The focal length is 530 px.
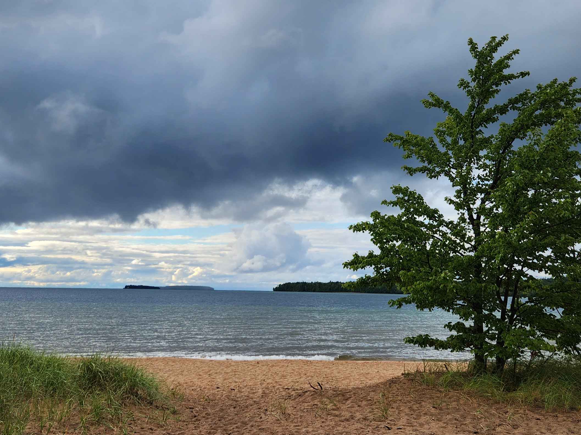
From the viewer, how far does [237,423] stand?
1000 centimetres

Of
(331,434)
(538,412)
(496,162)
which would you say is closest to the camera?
(331,434)

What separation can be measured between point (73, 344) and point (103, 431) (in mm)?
26481

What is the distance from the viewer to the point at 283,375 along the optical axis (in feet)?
59.1

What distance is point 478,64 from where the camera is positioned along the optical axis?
13745 millimetres

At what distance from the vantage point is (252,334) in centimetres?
4424

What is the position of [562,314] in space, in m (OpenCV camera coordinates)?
(6.22, 2.27, 12.81)

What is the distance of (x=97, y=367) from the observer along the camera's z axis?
36.8 feet

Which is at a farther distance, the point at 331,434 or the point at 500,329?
the point at 500,329

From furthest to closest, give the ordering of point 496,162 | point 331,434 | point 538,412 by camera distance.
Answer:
point 496,162
point 538,412
point 331,434

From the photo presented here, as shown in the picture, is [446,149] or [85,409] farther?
[446,149]

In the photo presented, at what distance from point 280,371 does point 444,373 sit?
7891 millimetres

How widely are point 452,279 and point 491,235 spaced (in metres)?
1.31

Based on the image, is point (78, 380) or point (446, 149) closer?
point (78, 380)

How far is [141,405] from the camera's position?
10536 mm

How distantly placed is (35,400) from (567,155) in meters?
12.6

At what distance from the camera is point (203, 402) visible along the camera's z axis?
11954 millimetres

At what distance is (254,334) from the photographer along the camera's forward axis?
44.0 meters

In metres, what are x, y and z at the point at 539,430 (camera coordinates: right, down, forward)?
(4.25, 3.71, 9.56)

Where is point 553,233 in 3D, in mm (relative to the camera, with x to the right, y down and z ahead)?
(5788, 375, 12320)

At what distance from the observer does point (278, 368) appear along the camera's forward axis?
21.4 metres

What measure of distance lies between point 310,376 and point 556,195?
969 centimetres

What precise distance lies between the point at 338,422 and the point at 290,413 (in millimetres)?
1224
